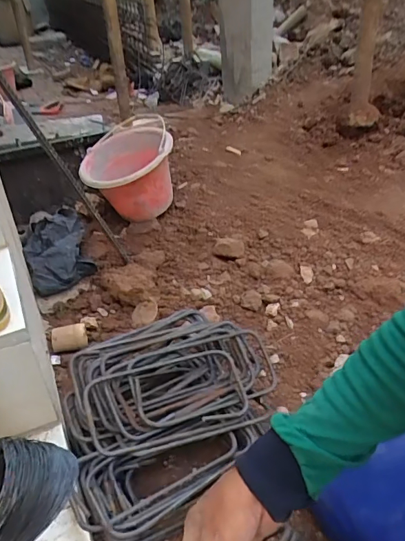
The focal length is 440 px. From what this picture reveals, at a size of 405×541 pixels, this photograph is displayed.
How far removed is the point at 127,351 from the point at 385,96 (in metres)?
1.446

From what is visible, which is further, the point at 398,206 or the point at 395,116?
the point at 395,116

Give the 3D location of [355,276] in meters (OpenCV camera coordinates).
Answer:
(0.365, 0.014, 1.060)

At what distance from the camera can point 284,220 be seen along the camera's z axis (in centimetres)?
128.2

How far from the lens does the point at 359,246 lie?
45.52 inches

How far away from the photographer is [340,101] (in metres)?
1.689

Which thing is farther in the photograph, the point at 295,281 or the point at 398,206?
the point at 398,206

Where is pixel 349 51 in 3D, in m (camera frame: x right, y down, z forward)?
(0.590, -0.877, 1.806)

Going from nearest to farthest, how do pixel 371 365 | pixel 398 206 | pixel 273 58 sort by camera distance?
1. pixel 371 365
2. pixel 398 206
3. pixel 273 58

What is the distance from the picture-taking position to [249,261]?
1166 mm

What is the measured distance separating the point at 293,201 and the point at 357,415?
1.019m

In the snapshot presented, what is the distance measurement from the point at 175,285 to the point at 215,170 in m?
0.600

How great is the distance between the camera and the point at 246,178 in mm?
1478

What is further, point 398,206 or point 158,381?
point 398,206

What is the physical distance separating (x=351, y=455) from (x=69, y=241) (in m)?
0.941

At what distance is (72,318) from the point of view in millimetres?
1093

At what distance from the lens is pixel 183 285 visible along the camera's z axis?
43.85 inches

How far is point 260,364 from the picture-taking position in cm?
92.3

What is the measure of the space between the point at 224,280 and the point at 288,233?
25.4 cm

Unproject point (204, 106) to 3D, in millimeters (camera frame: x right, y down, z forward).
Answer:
(12, -801, 2191)

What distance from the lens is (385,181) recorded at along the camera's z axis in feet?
4.414

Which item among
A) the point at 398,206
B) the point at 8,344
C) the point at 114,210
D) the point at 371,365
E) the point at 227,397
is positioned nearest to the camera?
the point at 371,365

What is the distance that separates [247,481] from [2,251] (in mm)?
613
